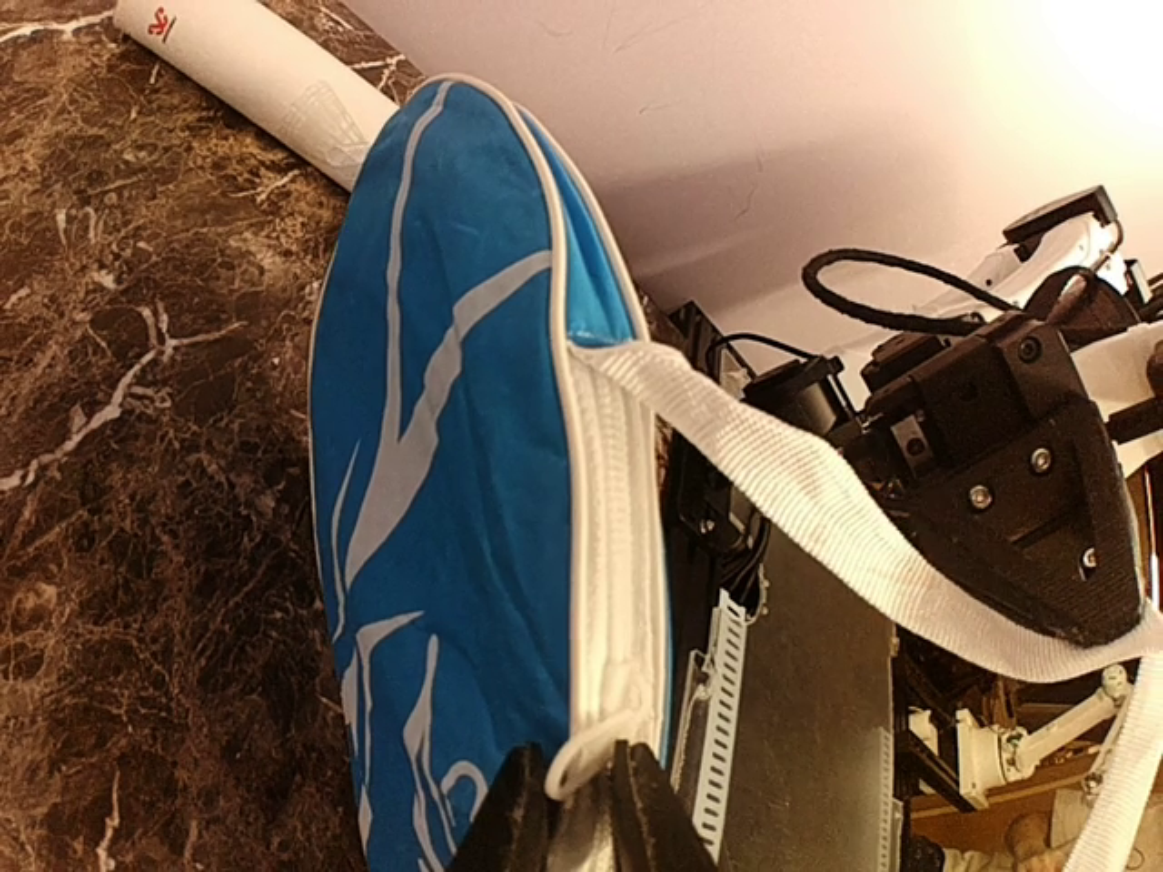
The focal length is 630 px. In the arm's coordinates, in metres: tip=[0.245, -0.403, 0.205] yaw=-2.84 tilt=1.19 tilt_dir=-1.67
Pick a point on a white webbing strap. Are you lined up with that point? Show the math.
White webbing strap: at (789, 471)
Where the gripper would land, going straight down: (249, 769)
Gap right in the image ≈ 0.014 m
Gap up in the image ≈ 0.046 m
Image right, in the arm's axes = (cos(yaw), sin(yaw)) = (cos(-2.84), sin(-2.84)) = (-0.955, -0.297)
Image up, in the arm's axes = (-sin(yaw), cos(yaw)) = (0.297, -0.955)
Move = gap right × image right + gap up × image up = 0.014 × (-0.955, -0.297) + 0.046 × (0.297, -0.955) = (0.000, -0.048) m
New position = tip + move = (0.245, -0.403) + (0.000, -0.048) = (0.245, -0.451) m
Distance to move = √(0.000² + (-0.048)²) = 0.048 m
Lined up (within 0.02 m)? 0.048 ≥ 0.02, so no
